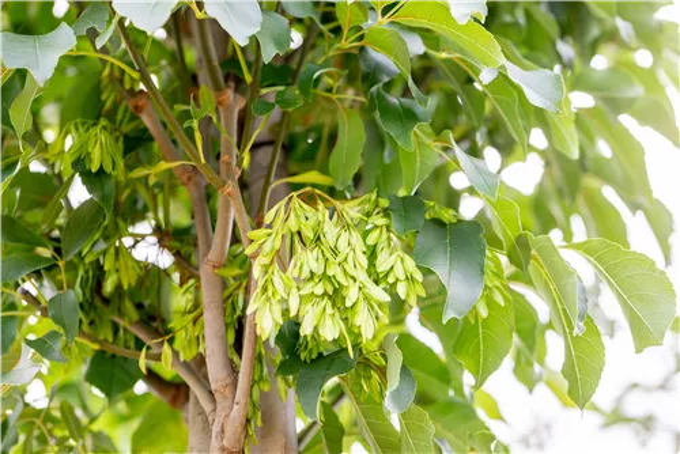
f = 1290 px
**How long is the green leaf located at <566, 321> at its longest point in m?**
0.144 metres

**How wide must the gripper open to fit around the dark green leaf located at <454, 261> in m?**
0.053 metres

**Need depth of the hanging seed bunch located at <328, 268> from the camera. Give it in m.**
0.969 metres

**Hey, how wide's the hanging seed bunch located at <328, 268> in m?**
0.122 metres

